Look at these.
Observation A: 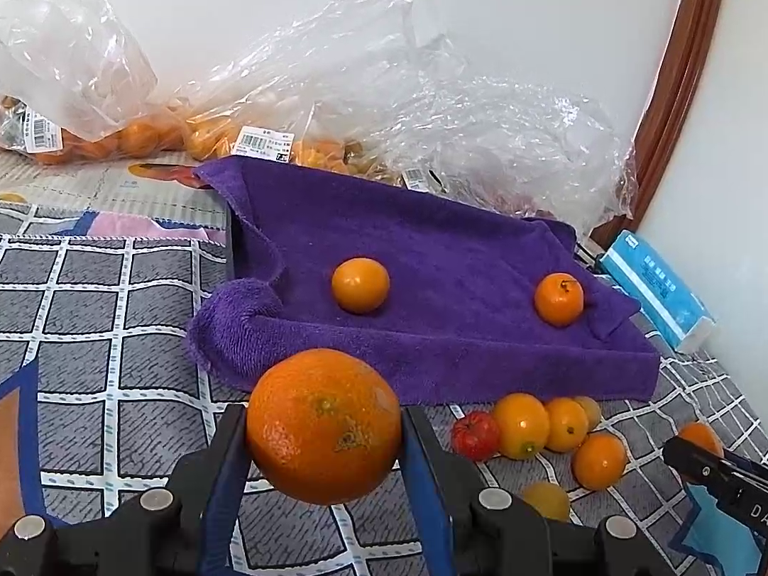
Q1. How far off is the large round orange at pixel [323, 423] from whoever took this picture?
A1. Roughly 99mm from the viewpoint.

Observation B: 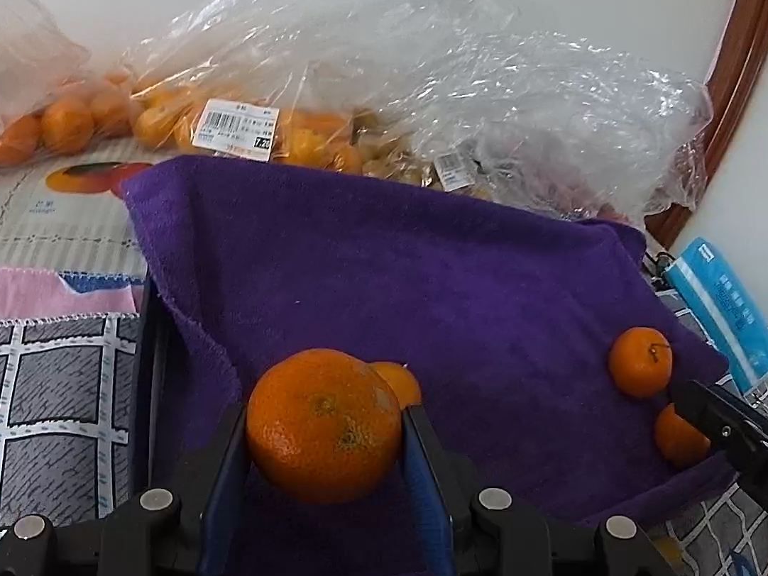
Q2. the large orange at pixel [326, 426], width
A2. The large orange at pixel [326, 426]: about 40mm.

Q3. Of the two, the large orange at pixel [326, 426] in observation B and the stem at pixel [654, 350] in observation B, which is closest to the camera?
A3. The closer one is the large orange.

